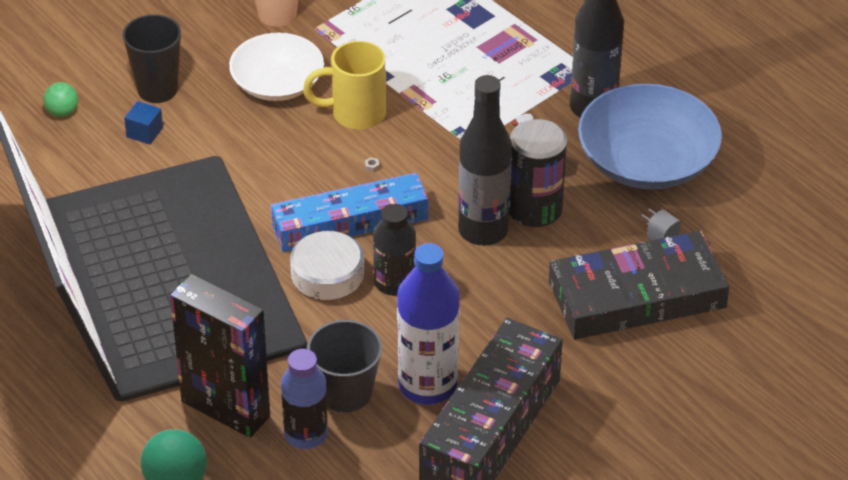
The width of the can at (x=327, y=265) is 0.08 m.
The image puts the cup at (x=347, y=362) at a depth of 2.69 m.
